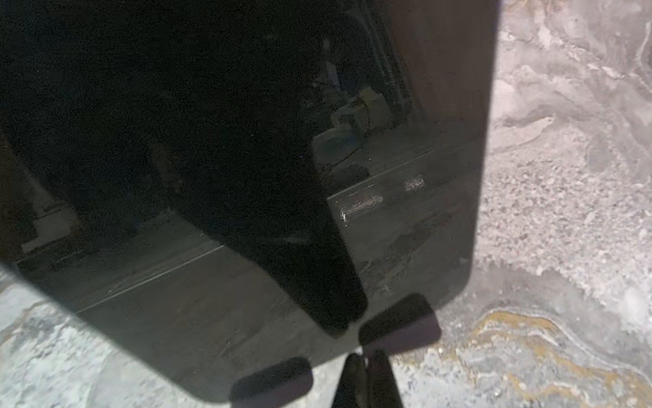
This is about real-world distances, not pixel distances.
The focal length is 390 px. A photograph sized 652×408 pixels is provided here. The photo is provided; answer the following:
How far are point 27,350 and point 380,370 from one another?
0.131 m

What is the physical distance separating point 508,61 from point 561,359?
111 mm

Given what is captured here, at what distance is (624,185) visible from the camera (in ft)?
0.480

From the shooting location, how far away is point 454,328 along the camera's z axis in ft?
0.483

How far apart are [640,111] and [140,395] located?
0.219 meters

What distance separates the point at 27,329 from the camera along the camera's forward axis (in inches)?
6.00

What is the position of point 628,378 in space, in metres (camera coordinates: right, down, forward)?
(0.116, 0.062, 0.145)

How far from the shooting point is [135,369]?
15.1 cm

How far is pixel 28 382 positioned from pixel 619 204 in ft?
0.743

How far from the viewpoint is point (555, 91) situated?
0.486ft

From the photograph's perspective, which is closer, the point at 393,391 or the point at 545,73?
the point at 393,391

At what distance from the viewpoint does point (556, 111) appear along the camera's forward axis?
14.8cm

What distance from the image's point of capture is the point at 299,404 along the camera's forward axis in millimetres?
148

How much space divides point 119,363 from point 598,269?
0.592 feet

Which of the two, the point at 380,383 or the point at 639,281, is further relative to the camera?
the point at 639,281

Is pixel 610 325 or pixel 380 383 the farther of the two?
pixel 610 325

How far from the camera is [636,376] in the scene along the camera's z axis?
0.145 m

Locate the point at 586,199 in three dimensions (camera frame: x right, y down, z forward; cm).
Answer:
(10.5, -0.2, 14.7)

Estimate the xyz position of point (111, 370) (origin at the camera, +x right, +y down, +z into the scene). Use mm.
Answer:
(-73, 53, 151)

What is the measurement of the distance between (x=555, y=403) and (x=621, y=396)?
0.026m

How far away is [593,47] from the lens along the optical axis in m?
0.148
